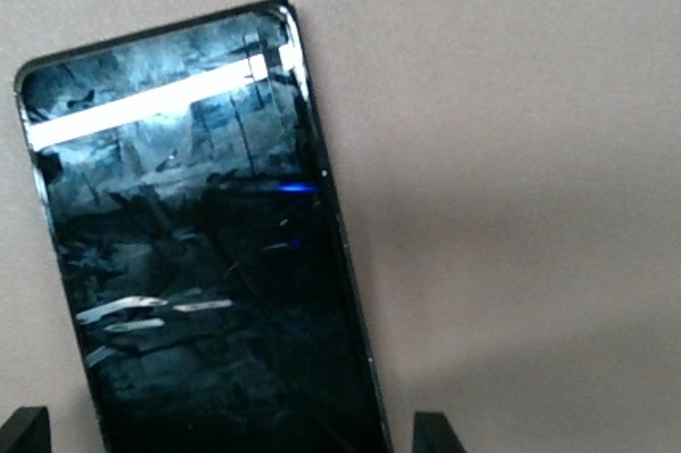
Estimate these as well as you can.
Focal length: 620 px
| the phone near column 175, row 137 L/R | left |
